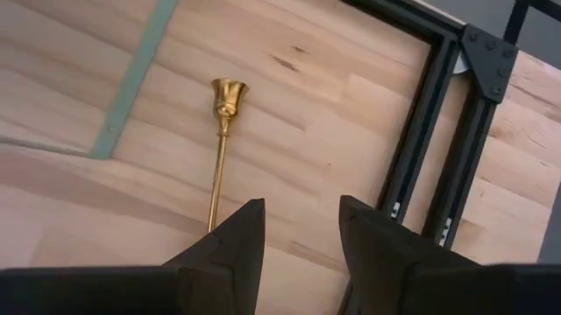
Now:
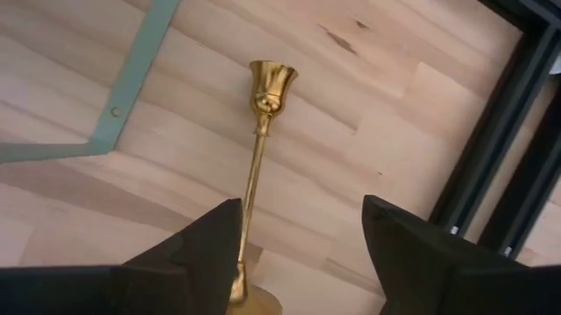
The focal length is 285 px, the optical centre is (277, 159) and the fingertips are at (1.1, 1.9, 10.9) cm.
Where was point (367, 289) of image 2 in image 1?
[332, 268]
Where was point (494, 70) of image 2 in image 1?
[415, 75]
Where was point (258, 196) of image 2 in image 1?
[223, 187]
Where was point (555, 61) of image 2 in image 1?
[455, 63]
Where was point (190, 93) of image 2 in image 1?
[169, 110]
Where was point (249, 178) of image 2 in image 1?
[215, 172]
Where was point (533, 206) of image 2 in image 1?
[463, 180]
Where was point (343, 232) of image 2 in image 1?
[302, 216]
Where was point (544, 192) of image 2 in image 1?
[470, 169]
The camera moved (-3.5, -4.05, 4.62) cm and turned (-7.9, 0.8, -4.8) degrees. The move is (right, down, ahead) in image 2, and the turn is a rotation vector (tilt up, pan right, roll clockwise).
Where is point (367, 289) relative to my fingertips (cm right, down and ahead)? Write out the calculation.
In image 1: (332, 268)
Lens distortion: small
Corrected for the turn = (332, 268) rotated by (7.9, -0.8, 4.8) degrees = (318, 229)
Parallax in y = 229 − 289 = -60 px
Pixels from centre = 229 − 159 = 70 px
Depth = (focal length × move down − pixels from centre × move ahead) ÷ parallax = (285 × (-4.05) − 70 × 4.62) ÷ (-60) = (-1154.25 − 323.4) ÷ (-60) = -1477.65 ÷ (-60) = 24.6 cm
Right of the camera = (x − centre x) × depth ÷ focal length = (367 − 277) × 24.6 ÷ 285 = 7.8 cm
Down from the camera = (y − centre y) × depth ÷ focal length = (289 − 159) × 24.6 ÷ 285 = 11.2 cm
Offset = (right, down, depth) − fingertips = (7.8, 11.2, 24.6) − (1.1, 1.9, 10.9) = (6.7, 9.3, 13.7) cm
Between the fingers? no
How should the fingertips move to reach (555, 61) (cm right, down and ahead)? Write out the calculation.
In image 1: (455, 63)
Lens distortion: small
Corrected for the turn = (455, 63) rotated by (7.9, -0.8, 4.8) degrees = (468, 34)
Parallax in x = 468 − 555 = -87 px
Pixels from centre = 468 − 277 = 191 px
Depth = (focal length × move right − pixels from centre × move ahead) ÷ parallax = (285 × (-3.5) − 191 × 4.62) ÷ (-87) = (-997.5 − 882.42) ÷ (-87) = -1879.92 ÷ (-87) = 21.6 cm
Right of the camera = (x − centre x) × depth ÷ focal length = (555 − 277) × 21.6 ÷ 285 = 21.1 cm
Down from the camera = (y − centre y) × depth ÷ focal length = (61 − 159) × 21.6 ÷ 285 = -7.4 cm
Offset = (right, down, depth) − fingertips = (21.1, -7.4, 21.6) − (1.1, 1.9, 10.9) = (20.0, -9.3, 10.7) cm
Between the fingers? no
